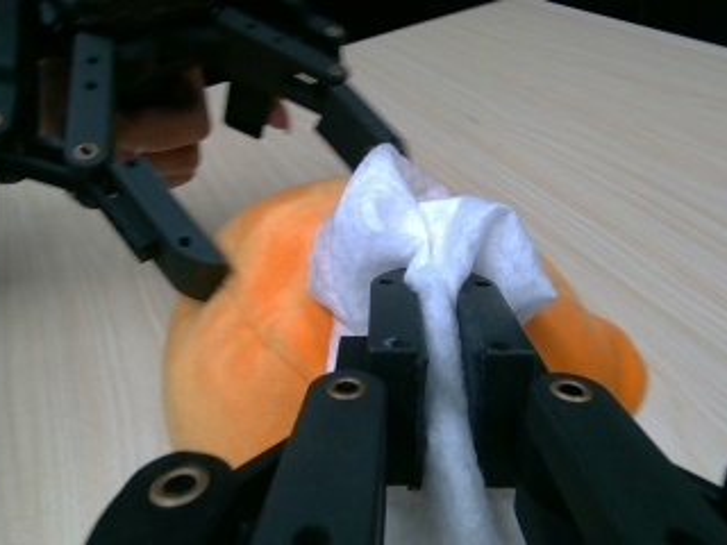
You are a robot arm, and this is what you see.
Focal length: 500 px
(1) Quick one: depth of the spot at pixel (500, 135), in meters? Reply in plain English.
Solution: Seen from the camera, the spot at pixel (500, 135) lies at a depth of 0.359 m.
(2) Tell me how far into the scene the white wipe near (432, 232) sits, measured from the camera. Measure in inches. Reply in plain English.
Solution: The range from the camera to the white wipe near (432, 232) is 3.8 in.
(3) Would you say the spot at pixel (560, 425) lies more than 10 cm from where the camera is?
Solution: No
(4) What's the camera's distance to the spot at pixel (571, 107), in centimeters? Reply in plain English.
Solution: Relative to the camera, the spot at pixel (571, 107) sits at a depth of 37.9 cm.
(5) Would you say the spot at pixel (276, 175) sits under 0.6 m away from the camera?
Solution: Yes
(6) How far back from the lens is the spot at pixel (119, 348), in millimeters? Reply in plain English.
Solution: Measured from the camera, the spot at pixel (119, 348) is 247 mm away.
